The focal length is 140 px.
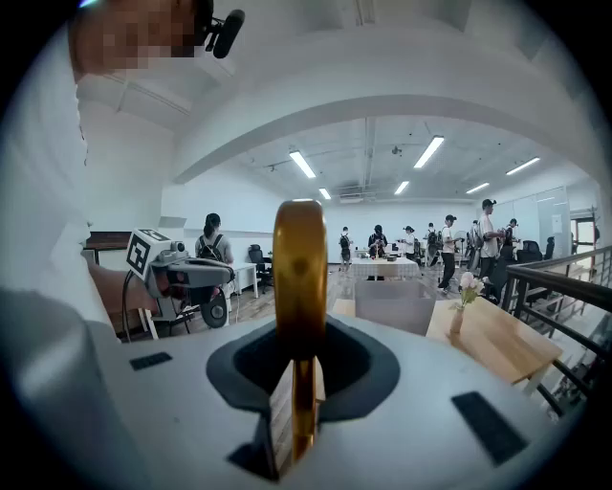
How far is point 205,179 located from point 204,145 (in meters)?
1.21

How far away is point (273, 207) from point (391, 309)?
14.278ft

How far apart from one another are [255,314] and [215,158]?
7.735 feet

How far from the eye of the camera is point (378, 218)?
571.2cm

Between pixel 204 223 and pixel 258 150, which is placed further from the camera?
pixel 258 150

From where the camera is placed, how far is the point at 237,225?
121.53 inches

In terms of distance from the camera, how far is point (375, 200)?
5567 mm

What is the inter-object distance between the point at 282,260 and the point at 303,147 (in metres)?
3.67

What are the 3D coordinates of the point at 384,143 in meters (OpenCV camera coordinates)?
(2.034, -2.547, 2.965)

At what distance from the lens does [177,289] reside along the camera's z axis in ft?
0.62

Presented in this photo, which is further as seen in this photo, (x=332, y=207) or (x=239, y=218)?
(x=332, y=207)

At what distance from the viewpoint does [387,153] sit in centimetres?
338.2

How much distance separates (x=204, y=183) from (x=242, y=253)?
1776 millimetres

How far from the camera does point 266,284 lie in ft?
12.51

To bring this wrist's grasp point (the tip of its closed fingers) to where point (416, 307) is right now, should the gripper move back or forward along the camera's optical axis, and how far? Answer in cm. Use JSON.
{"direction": "forward", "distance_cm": 37.5}

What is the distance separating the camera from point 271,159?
3282 millimetres

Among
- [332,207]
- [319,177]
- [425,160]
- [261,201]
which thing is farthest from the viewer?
[332,207]

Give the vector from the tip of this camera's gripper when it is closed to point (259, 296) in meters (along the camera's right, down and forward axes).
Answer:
(-1.018, 1.149, 2.959)

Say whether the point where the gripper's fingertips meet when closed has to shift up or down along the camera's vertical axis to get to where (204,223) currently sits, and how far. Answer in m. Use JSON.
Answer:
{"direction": "up", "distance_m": 0.407}

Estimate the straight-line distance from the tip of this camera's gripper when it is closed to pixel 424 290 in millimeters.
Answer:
785

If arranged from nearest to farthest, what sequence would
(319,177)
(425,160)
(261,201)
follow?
(425,160), (261,201), (319,177)

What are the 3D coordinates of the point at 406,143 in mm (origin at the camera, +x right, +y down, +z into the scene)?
(2616, -2569, 2804)

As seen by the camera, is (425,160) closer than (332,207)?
Yes

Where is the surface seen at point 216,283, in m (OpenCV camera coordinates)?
(-0.138, 0.064, 0.201)

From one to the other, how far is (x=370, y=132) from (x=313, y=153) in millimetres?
1430

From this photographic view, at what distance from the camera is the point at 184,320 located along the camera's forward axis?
52.66 inches

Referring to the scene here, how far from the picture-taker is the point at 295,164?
3.71 meters
